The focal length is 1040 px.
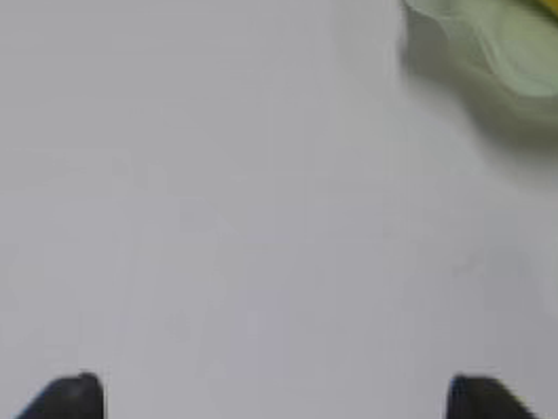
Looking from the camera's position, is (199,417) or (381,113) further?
(381,113)

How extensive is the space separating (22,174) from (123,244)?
0.202 feet

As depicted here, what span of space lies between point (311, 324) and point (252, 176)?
84 mm

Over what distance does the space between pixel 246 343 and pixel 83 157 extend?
0.12 meters

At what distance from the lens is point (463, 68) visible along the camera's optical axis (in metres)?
0.54

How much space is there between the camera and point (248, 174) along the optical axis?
0.47 meters

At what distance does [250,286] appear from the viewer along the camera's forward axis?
0.43 metres

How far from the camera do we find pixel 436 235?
46.0 centimetres

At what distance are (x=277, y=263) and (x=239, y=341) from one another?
0.04 m

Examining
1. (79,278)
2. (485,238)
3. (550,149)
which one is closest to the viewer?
(79,278)

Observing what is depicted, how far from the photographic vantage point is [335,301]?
1.416 ft

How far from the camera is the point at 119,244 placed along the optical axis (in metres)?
0.44

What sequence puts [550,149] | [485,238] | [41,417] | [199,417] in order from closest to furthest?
[41,417]
[199,417]
[485,238]
[550,149]

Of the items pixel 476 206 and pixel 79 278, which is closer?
pixel 79 278

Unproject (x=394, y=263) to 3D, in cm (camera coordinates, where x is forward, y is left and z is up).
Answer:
(44.8, -4.9, -2.3)

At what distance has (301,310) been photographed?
0.43m

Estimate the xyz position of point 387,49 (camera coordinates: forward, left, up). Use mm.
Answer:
(542, -57, 84)

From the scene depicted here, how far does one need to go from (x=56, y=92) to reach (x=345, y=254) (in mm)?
165

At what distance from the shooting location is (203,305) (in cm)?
42.4

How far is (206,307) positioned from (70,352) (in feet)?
0.19

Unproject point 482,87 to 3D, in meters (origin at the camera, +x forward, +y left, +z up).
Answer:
(0.528, -0.103, 0.062)

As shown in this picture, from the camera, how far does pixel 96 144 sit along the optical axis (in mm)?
478
